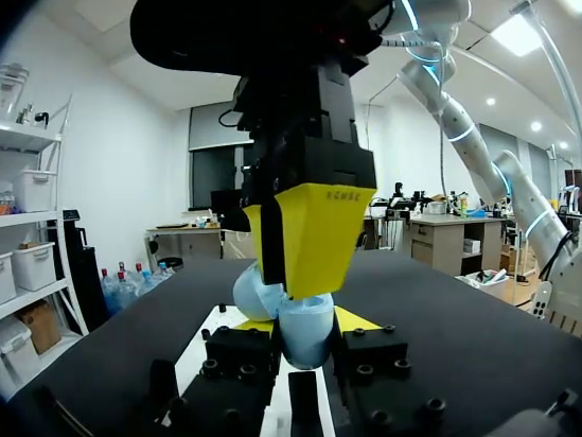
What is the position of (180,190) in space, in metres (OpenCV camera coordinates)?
(-1.565, -0.402, 2.879)

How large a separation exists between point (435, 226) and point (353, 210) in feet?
6.19

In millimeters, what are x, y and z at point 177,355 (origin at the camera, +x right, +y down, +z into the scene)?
(-140, 163, 207)

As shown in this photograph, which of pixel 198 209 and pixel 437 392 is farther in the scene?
pixel 198 209

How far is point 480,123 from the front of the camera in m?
2.61

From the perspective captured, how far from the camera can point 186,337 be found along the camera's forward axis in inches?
9.79

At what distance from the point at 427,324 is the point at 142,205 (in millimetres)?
2768

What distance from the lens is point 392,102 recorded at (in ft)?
8.64

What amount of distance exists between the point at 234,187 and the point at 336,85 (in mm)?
3069

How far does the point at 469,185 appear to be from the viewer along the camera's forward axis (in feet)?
8.19

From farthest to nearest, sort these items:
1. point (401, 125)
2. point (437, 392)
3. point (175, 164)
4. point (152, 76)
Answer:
1. point (175, 164)
2. point (401, 125)
3. point (152, 76)
4. point (437, 392)

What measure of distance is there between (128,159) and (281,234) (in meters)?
2.65

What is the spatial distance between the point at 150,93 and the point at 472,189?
15.272ft

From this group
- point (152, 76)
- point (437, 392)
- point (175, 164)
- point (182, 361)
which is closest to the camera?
point (437, 392)

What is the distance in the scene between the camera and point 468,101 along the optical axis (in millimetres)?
2124

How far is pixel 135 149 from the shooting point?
202.4 cm

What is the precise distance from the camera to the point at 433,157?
257.3 centimetres

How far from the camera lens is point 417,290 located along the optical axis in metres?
0.36

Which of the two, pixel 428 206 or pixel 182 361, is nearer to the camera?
pixel 182 361

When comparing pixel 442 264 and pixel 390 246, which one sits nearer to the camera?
pixel 442 264

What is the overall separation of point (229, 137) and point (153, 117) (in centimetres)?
114.4

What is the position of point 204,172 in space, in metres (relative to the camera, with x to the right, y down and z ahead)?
(-1.259, -0.666, 3.012)

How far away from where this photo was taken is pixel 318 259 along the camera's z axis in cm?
6.9
